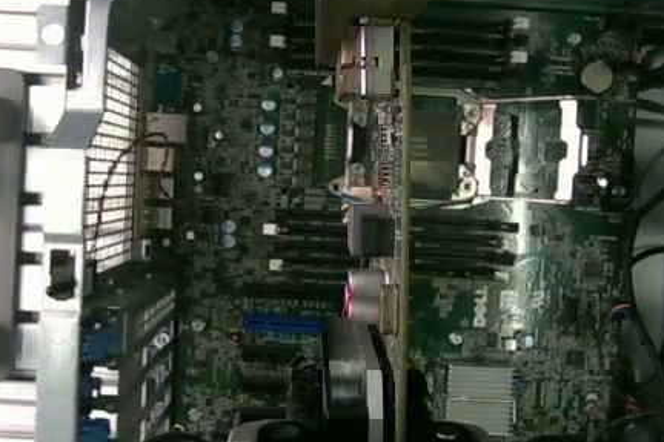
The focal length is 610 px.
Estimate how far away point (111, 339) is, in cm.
27.2
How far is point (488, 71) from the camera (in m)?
0.38
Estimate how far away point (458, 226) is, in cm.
38.3
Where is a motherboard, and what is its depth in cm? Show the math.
Position in the image: (518, 145)
Edge pixels: (147, 216), (618, 231)
Size in the image = √((618 - 147)² + (231 - 216)²) = 471 px
Real size ≈ 29.7 cm
Distance from the camera = focal length · real size / size in the image = 610 · 29.7 / 471 = 38.5 cm
